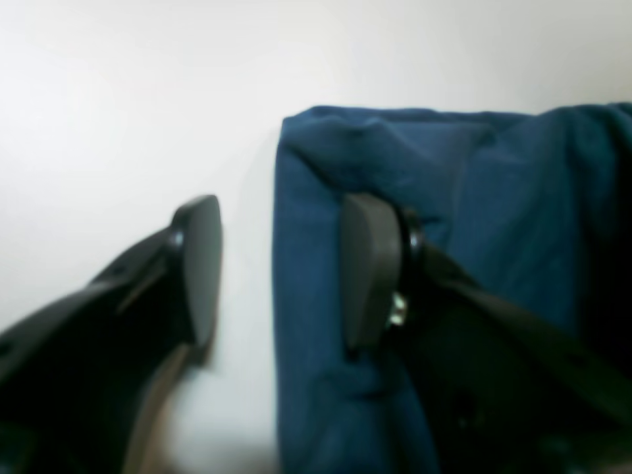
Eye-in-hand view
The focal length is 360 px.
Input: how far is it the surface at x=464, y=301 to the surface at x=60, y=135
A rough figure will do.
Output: About 12 centimeters
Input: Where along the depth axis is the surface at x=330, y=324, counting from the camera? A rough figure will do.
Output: About 11 centimeters
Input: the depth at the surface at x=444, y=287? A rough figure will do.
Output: About 8 centimeters
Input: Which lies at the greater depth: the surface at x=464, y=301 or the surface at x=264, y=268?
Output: The surface at x=264, y=268
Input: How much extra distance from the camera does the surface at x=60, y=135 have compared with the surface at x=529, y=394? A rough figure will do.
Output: About 4 centimeters
